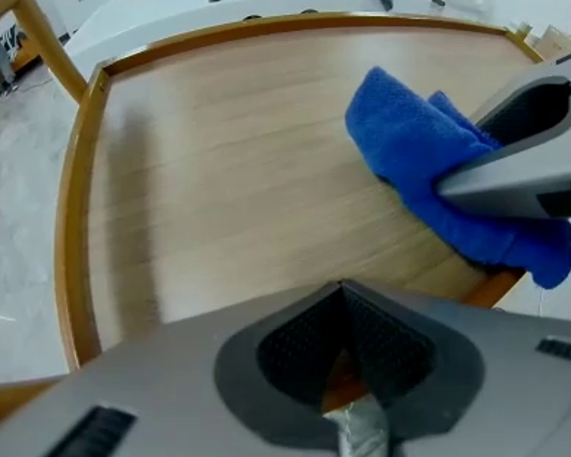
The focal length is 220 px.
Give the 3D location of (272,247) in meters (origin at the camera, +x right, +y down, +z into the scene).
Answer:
(-0.007, 0.010, 0.126)

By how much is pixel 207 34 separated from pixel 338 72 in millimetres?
134

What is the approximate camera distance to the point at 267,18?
162mm

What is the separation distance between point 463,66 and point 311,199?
245 mm

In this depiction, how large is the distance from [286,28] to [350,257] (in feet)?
0.743

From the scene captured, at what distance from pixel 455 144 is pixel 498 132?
48 mm

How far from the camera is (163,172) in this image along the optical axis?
14.2 centimetres

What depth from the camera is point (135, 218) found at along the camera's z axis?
0.135m

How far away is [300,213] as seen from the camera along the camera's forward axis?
130 mm

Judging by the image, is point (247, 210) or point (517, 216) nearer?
point (517, 216)

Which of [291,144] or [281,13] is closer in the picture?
[291,144]

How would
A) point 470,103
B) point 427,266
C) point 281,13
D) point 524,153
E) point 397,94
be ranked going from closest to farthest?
point 524,153, point 397,94, point 427,266, point 470,103, point 281,13

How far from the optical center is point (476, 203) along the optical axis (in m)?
0.084

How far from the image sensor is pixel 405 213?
4.88 inches

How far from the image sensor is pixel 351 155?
0.447ft

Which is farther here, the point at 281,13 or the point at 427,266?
the point at 281,13

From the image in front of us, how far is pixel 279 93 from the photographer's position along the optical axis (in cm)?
15.3

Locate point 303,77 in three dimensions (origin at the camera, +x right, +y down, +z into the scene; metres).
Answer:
(0.010, -0.124, 0.156)

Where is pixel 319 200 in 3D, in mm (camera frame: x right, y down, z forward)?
(20, -16, 130)

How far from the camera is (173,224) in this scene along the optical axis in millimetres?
133

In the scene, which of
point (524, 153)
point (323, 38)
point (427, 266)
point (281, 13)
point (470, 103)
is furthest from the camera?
point (281, 13)

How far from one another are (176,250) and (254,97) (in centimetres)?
12.0

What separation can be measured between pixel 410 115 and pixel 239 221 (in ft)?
0.358
